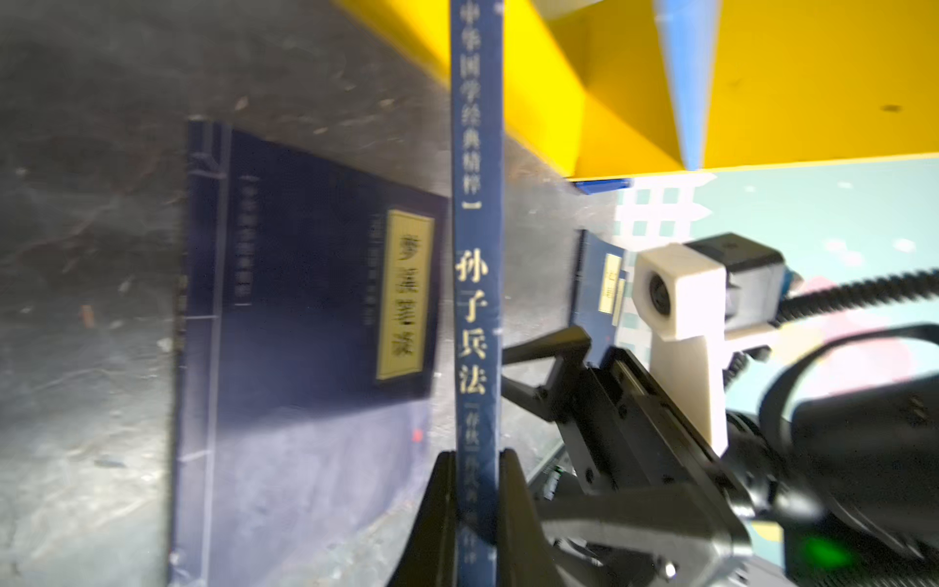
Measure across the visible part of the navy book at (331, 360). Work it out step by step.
Real size: about 14.0 cm
Edge pixels: (178, 352), (433, 366)
Size in the image = sqrt((433 - 178)^2 + (366 - 352)^2) = 255 px
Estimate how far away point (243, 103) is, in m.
0.131
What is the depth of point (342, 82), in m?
0.164
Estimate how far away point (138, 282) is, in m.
0.112
